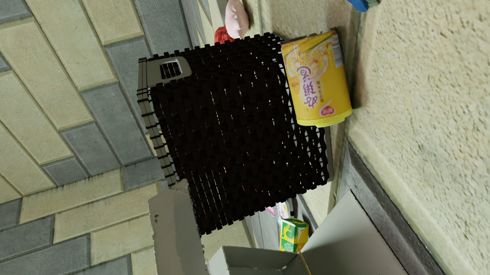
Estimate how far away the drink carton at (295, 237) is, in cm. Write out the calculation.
Endpoints: (294, 218), (294, 252)
True span ≈ 8.2 cm
Span in pixels = 252 - 218 = 34 px
Focal length ≈ 350 px
Depth = focal length × true span / span in pixels = 350 × 8.2 / 34 = 84.4 cm
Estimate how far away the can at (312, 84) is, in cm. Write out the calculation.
Endpoints: (308, 36), (326, 126)
True span ≈ 10.9 cm
Span in pixels = √((326 - 308)² + (126 - 36)²) = 92 px
Depth = focal length × true span / span in pixels = 350 × 10.9 / 92 = 41.5 cm
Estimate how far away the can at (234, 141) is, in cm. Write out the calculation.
Endpoints: (223, 137), (250, 137)
True span ≈ 7.9 cm
Span in pixels = 250 - 223 = 27 px
Depth = focal length × true span / span in pixels = 350 × 7.9 / 27 = 102.4 cm
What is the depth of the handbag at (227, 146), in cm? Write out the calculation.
Endpoints: (224, 120), (234, 169)
True span ≈ 16.7 cm
Span in pixels = √((234 - 224)² + (169 - 120)²) = 50 px
Depth = focal length × true span / span in pixels = 350 × 16.7 / 50 = 116.9 cm
